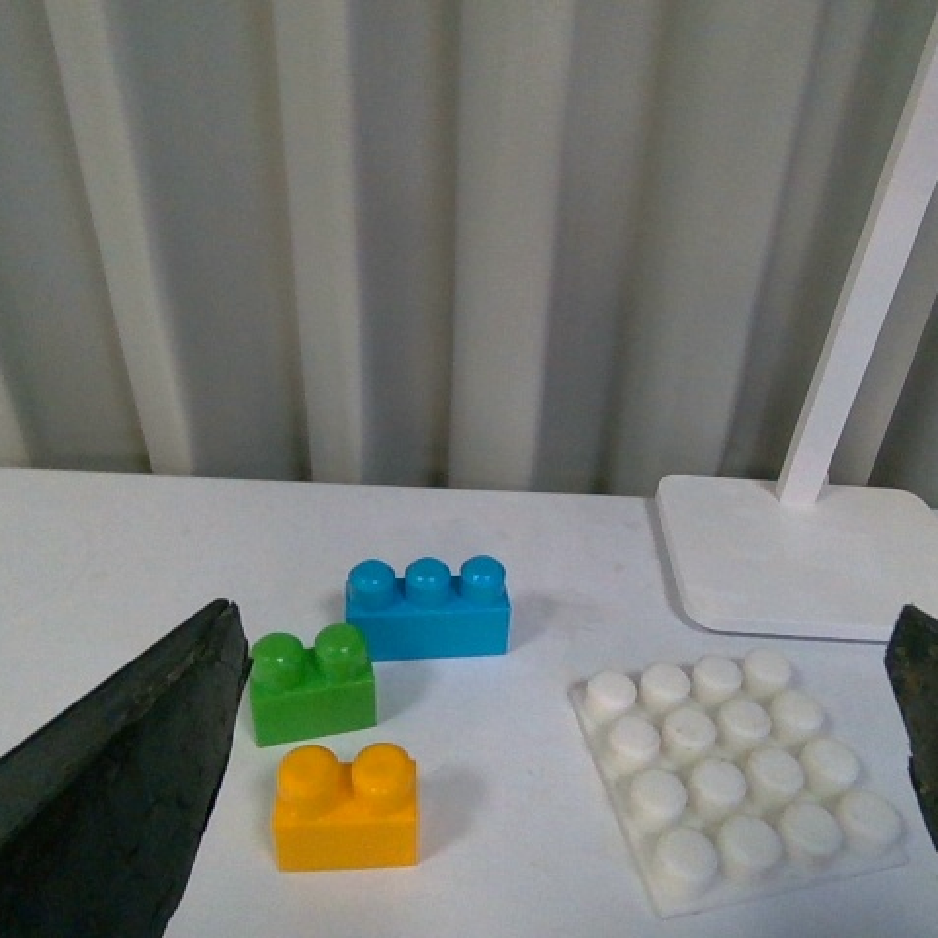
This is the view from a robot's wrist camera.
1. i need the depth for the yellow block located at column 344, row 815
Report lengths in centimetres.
33.9 cm
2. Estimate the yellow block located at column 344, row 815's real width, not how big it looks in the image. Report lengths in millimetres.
62 mm
